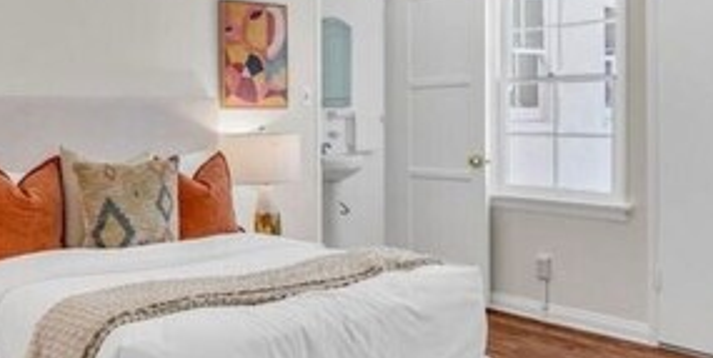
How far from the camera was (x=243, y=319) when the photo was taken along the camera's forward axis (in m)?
2.10

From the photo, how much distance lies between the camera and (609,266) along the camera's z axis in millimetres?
4554

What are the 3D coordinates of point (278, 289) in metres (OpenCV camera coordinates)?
(-0.23, 0.32, 2.37)

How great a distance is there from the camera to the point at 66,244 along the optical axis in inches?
124

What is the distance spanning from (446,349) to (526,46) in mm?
2789

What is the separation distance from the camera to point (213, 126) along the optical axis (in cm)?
436

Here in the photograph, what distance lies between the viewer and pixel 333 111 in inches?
228

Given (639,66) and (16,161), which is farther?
(639,66)

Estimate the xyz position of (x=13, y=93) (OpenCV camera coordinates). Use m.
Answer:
(-1.58, -0.39, 3.57)

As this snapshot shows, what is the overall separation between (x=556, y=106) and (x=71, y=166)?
9.30 feet

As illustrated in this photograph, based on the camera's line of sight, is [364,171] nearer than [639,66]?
No

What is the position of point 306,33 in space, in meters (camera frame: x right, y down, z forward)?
(-0.31, -0.87, 4.86)

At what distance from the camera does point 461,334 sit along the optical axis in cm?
265

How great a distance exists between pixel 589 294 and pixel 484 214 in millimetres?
749

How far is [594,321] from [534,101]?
130 centimetres

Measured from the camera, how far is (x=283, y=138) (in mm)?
4246

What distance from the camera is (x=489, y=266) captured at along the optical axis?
5066mm

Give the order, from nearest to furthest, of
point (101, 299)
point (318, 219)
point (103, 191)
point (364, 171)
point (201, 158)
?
1. point (101, 299)
2. point (103, 191)
3. point (201, 158)
4. point (318, 219)
5. point (364, 171)

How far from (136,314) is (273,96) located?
2779mm

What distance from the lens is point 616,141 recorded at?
449 cm

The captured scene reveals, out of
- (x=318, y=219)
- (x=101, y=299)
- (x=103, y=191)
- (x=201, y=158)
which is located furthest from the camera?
(x=318, y=219)

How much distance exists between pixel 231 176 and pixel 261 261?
4.07 feet
